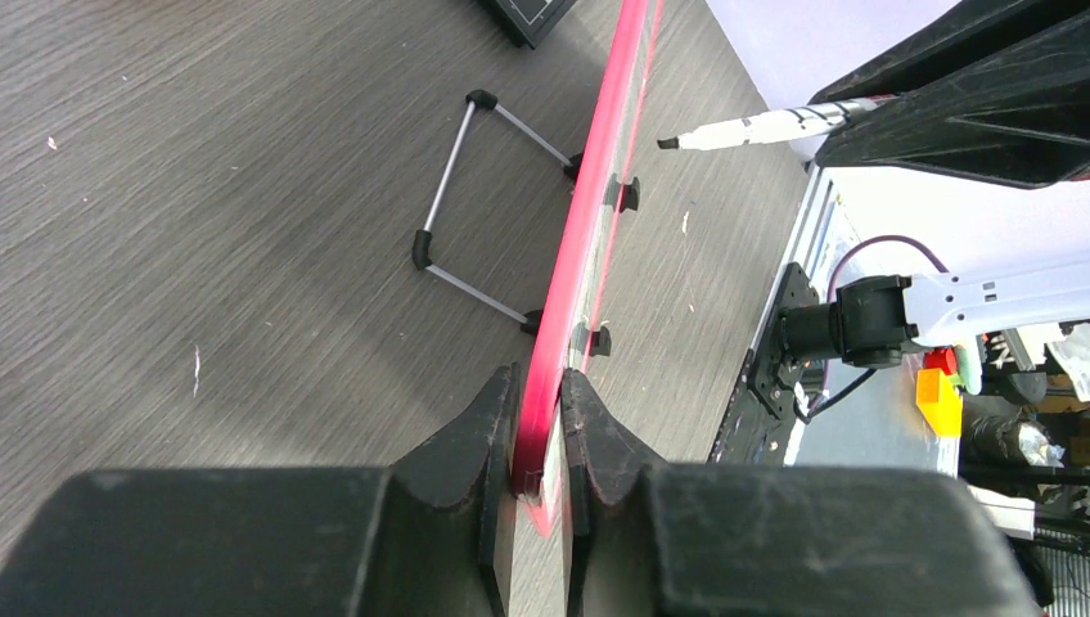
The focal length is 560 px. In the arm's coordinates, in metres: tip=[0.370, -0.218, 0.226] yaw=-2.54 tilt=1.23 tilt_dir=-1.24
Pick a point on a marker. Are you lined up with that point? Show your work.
Marker: pixel (796, 122)
Going straight down, the gripper lands at: (313, 422)
Error right in the image ~ 0.070 m
Error up in the image ~ 0.082 m
Image right, in the arm's axes = (cos(yaw), sin(yaw)) = (cos(-2.54), sin(-2.54)) = (-0.824, -0.566)
Image up, in the arm's axes = (-sin(yaw), cos(yaw)) = (0.566, -0.824)
Move = error right * image right + error up * image up = 0.070 * (-0.824, -0.566) + 0.082 * (0.566, -0.824) = (-0.011, -0.107) m
New position = tip + move = (0.370, -0.218) + (-0.011, -0.107) = (0.359, -0.325) m
Distance to move = sqrt((-0.011)**2 + (-0.107)**2) = 0.108 m
Lined up (within 0.02 m)? 0.108 >= 0.02, so no
